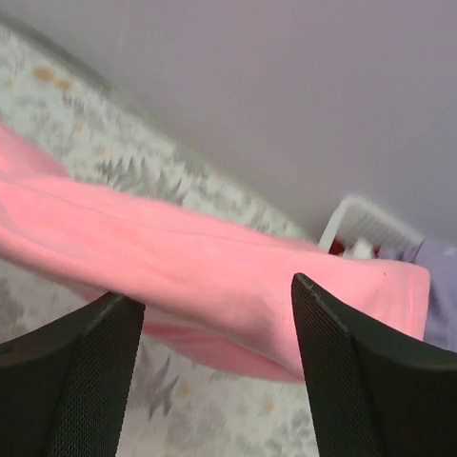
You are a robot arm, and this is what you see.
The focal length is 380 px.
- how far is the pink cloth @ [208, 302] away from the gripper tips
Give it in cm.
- Around 0.9 cm.
